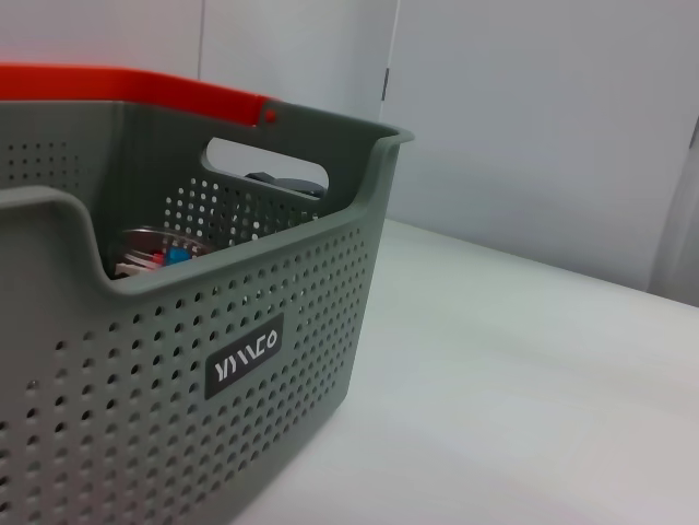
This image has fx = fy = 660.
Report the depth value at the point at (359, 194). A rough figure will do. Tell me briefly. Somewhere near 368 mm.
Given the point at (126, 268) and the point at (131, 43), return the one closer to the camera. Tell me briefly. It's the point at (126, 268).
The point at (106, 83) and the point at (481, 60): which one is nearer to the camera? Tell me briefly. The point at (106, 83) is the nearer one.
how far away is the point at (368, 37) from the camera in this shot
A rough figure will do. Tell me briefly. Looks like 854 mm.
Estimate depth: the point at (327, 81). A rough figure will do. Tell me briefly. It's about 796 mm away.
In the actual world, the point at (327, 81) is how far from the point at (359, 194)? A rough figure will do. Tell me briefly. Best guess: 465 mm.
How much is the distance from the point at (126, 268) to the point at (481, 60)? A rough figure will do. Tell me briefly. roughly 593 mm
